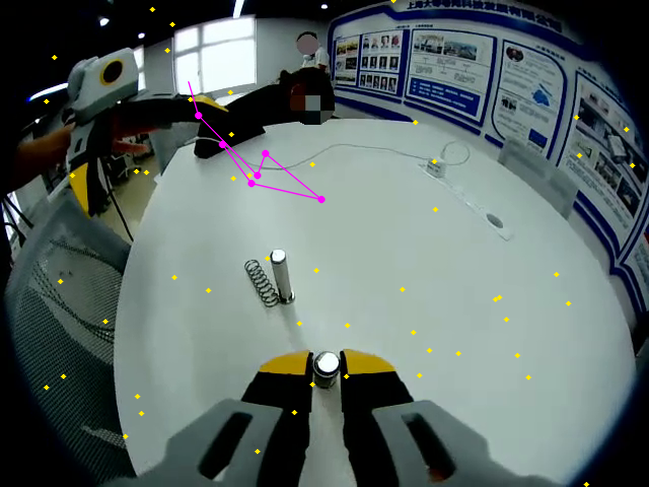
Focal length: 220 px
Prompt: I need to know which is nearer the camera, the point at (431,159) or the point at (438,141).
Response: point at (431,159)

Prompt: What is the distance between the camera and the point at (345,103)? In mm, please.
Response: 3399

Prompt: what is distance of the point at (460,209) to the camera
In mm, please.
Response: 322

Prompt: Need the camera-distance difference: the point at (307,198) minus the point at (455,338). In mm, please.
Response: 143

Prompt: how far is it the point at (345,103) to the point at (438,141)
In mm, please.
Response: 3653

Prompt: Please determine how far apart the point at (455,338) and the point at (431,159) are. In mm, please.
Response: 367

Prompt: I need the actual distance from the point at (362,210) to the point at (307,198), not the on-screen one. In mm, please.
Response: 82

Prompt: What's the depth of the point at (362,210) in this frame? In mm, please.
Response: 293

